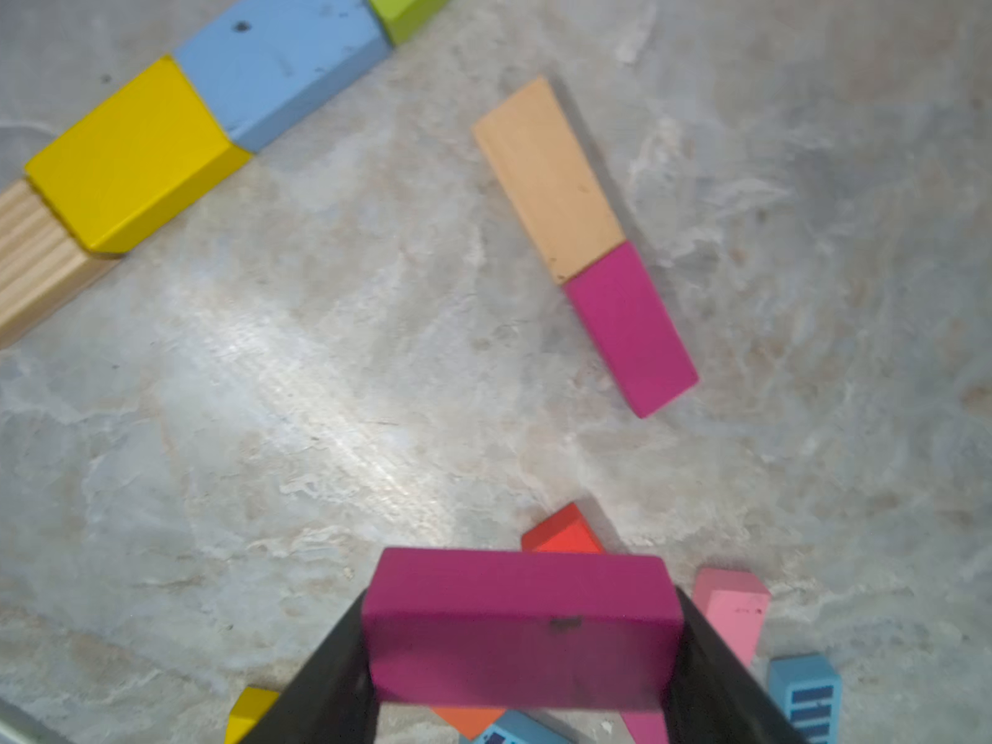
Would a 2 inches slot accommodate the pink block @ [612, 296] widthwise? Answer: Yes
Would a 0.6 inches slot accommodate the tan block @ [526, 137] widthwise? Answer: No
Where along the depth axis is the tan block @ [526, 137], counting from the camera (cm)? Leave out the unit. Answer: 14.8
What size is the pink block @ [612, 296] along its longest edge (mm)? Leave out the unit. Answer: 60
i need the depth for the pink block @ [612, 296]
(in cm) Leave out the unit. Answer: 16.1
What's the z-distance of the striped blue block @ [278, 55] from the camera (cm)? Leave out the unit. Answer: 13.5
